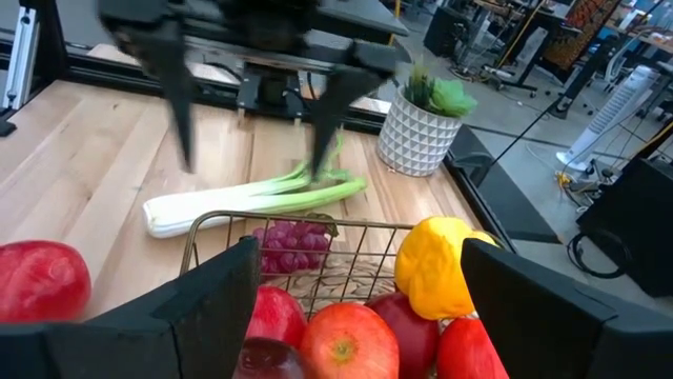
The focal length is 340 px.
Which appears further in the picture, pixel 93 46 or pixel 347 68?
pixel 93 46

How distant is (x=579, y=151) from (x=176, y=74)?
3.71m

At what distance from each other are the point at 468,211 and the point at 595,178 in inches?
119.80

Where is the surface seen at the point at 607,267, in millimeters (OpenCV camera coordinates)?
(1646, 455, 2031)

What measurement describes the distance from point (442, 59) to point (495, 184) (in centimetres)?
283.1

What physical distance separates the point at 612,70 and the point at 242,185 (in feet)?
18.80

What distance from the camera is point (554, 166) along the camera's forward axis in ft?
10.08

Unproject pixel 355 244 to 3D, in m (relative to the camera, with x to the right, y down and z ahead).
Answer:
(0.030, 0.071, 0.462)

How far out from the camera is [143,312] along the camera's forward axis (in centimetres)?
6.0

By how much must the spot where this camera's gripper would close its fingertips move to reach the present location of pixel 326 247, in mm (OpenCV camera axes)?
(-19, 46, 285)

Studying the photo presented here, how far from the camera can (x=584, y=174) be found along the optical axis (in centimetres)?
300.0

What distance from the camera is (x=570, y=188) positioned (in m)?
2.77

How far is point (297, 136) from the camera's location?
62.9 cm

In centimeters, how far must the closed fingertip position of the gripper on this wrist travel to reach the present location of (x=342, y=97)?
15.0

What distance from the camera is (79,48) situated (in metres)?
0.63

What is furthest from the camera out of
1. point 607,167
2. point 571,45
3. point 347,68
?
point 571,45

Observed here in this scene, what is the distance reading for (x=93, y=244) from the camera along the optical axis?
0.36 m

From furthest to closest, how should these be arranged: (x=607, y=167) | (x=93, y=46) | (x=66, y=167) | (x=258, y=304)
1. (x=607, y=167)
2. (x=93, y=46)
3. (x=66, y=167)
4. (x=258, y=304)

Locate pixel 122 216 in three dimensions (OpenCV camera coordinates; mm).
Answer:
(-246, 28, 394)

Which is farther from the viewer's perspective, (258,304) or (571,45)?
(571,45)

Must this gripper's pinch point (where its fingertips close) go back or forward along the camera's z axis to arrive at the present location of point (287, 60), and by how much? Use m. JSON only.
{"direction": "forward", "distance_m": 0.118}

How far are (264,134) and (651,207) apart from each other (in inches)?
90.72

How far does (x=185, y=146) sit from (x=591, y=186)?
3341 millimetres

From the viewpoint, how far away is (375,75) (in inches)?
9.23

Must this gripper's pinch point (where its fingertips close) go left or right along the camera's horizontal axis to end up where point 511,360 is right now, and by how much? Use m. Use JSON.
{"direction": "right", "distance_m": 0.033}

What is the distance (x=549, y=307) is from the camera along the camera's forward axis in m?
0.07
